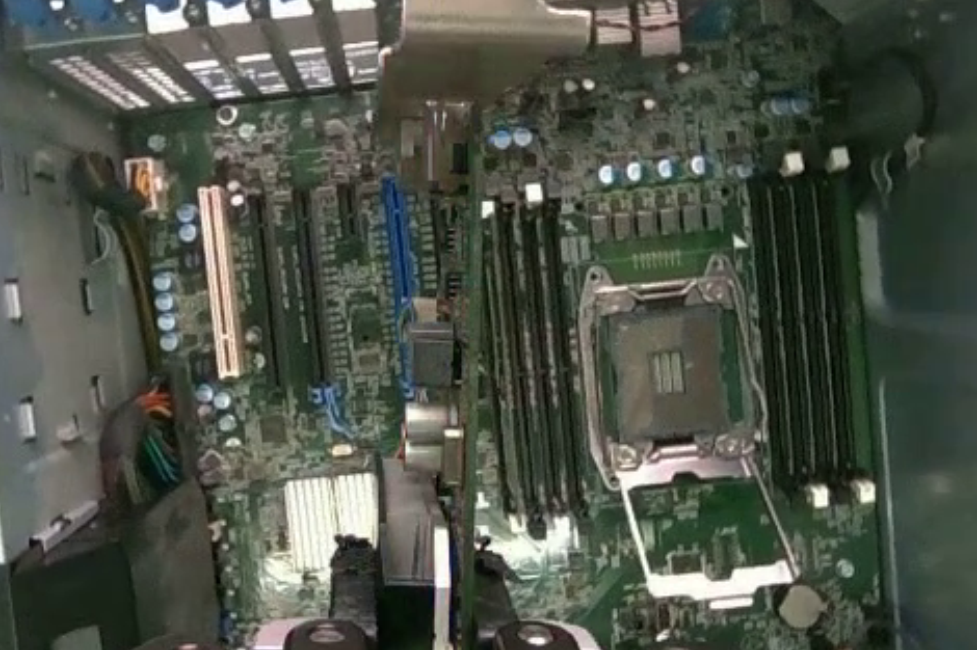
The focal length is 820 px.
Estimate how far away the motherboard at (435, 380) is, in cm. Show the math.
True size ≈ 31.0 cm
Endpoints: (183, 419), (857, 317)
Apparent size = √((857 - 183)² + (419 - 317)²) = 682 px
Distance = focal length × true size / apparent size = 820 × 31.0 / 682 = 37.3 cm
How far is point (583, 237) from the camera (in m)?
0.371
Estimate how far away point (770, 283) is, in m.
0.367
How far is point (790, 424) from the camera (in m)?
0.370
